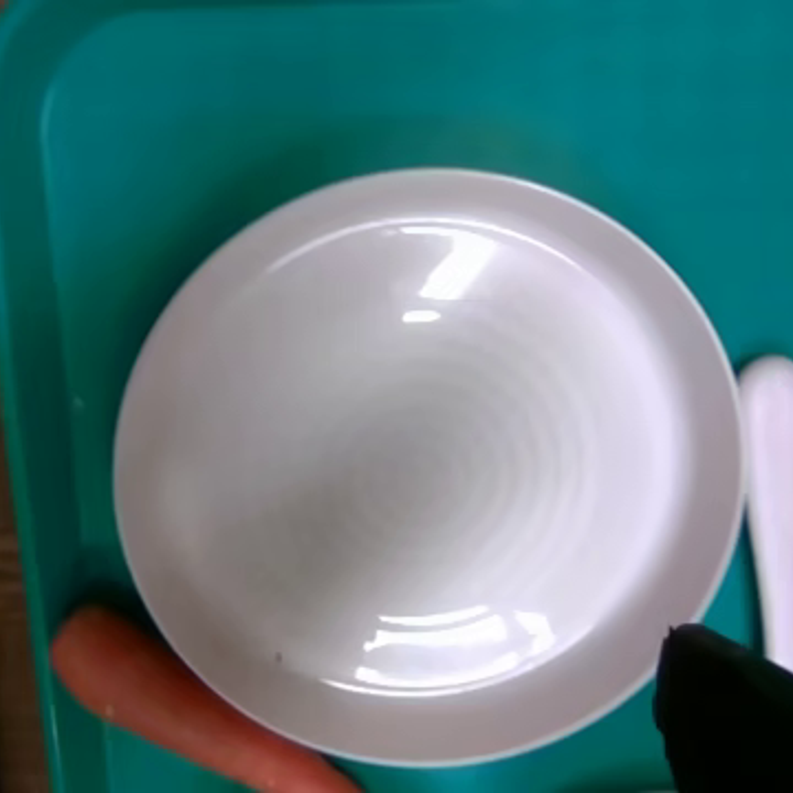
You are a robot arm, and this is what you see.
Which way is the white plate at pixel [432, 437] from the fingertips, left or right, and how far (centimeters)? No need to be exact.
4 centimeters right.
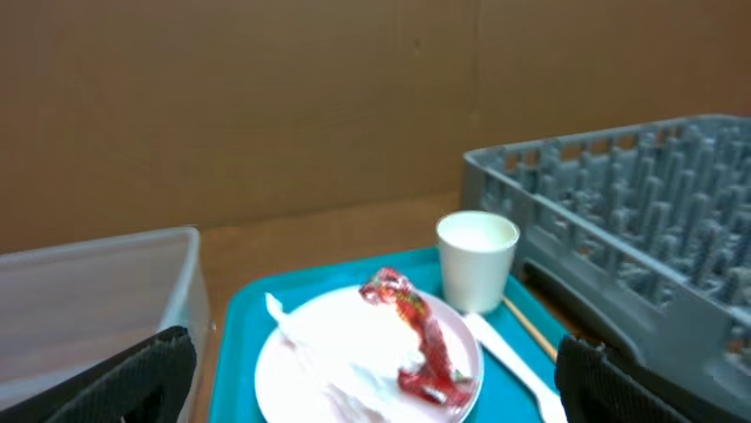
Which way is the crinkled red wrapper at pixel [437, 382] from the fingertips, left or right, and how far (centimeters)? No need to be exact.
5 centimeters right.
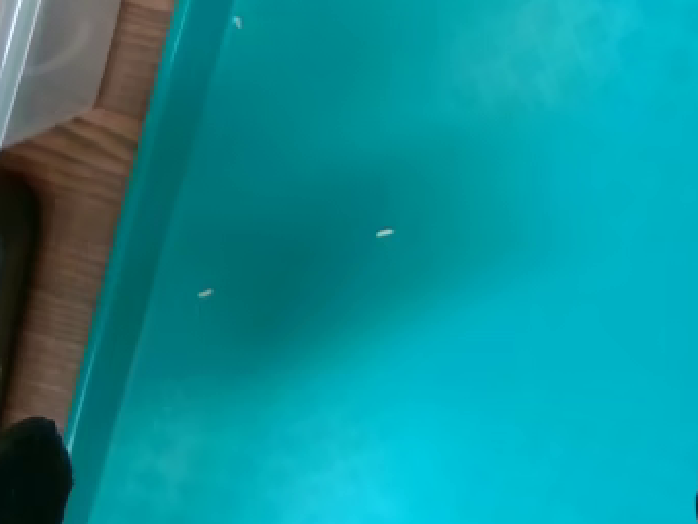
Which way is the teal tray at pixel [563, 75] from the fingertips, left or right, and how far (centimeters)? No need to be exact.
7 centimeters right.
